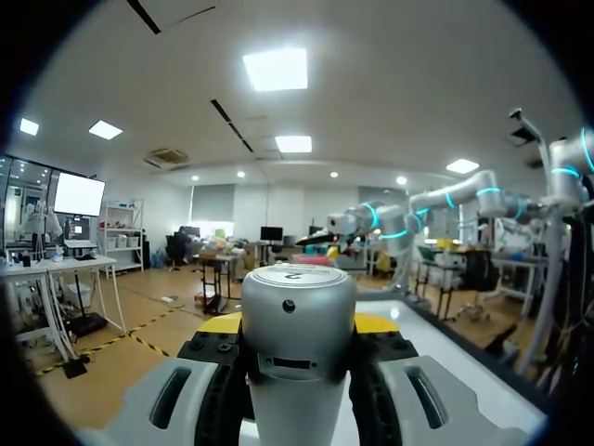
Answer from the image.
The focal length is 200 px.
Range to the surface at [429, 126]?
It's 2.184 m away.
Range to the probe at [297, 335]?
It's 0.067 m away.
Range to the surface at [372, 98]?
It's 1.885 m away.
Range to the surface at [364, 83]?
It's 1.630 m away.
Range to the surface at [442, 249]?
It's 3.932 m away.
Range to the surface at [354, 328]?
It's 0.084 m away.
